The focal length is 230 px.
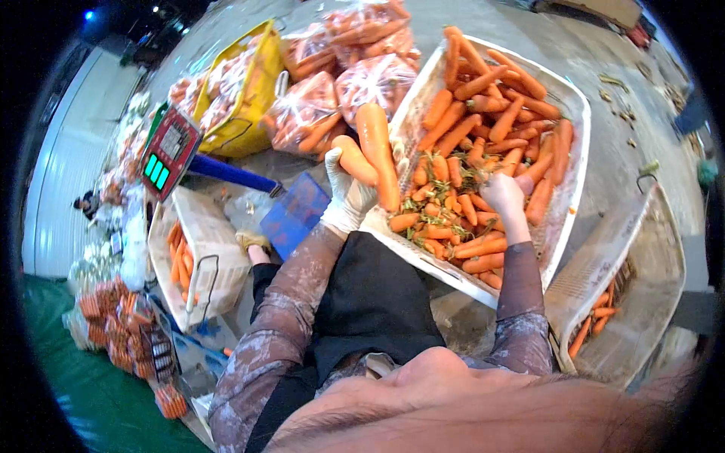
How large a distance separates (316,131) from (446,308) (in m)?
0.75

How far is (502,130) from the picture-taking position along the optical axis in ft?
1.79

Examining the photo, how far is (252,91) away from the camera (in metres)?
0.68

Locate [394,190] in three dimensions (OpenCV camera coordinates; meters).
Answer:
(0.034, -0.062, 0.328)

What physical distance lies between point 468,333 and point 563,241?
48.4cm

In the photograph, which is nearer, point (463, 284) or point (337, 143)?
point (337, 143)

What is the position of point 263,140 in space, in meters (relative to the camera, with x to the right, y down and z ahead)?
(-0.523, -0.458, 0.991)

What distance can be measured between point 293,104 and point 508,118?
70.2cm

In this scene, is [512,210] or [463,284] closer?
[512,210]

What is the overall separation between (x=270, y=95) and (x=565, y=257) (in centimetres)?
132.3

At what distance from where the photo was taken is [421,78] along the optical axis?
0.47 meters

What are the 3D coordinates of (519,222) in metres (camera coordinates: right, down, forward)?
(0.276, -0.021, 0.367)

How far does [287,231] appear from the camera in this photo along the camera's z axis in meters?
0.84

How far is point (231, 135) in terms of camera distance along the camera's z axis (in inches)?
29.09

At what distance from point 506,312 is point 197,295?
1041 millimetres

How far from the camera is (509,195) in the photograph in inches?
15.01

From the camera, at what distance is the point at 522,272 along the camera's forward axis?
0.34m

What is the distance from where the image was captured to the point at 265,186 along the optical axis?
83.9cm

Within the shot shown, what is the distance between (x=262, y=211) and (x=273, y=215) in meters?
0.19

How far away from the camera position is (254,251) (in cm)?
86.1
